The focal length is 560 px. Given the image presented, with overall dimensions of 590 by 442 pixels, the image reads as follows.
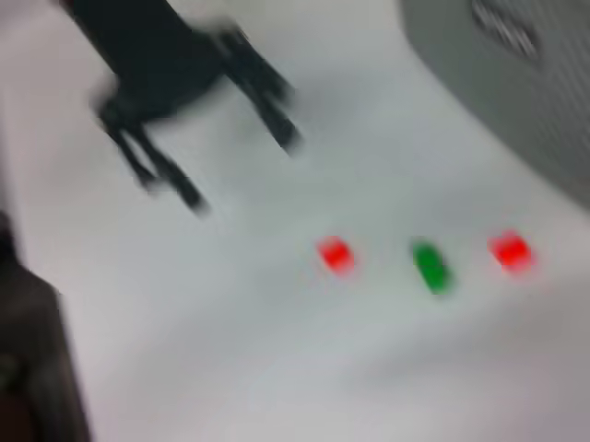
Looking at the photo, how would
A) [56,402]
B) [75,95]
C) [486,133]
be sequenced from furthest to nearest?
1. [56,402]
2. [75,95]
3. [486,133]

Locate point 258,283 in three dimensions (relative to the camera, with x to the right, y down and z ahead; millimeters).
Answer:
(-28, 40, 371)

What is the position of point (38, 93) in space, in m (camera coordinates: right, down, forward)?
(-0.272, -0.135, 0.584)

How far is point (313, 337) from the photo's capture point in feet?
1.108

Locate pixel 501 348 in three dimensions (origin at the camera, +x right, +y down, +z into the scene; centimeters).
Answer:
(10.8, 6.7, 30.3)

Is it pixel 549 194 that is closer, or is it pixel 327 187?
pixel 549 194

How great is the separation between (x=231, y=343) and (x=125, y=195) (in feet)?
0.574

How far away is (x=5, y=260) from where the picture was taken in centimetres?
154.1

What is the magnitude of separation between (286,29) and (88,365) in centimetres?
33.9

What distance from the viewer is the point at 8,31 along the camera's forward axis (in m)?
0.682

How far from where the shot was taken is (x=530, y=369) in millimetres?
293

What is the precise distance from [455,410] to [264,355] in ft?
0.377

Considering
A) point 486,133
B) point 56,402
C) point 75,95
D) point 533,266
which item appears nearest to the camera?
point 533,266

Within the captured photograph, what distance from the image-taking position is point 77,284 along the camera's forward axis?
41.8 centimetres

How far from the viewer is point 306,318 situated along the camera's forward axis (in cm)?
34.7

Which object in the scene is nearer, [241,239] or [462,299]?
[462,299]

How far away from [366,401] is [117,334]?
7.01 inches

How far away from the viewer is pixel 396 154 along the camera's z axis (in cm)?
40.0

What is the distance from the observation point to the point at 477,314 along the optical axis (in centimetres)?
31.7

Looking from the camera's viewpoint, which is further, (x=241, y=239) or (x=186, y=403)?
(x=241, y=239)

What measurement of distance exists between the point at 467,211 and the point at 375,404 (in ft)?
0.443

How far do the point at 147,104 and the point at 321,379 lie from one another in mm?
178

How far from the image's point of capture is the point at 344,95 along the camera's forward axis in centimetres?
45.0
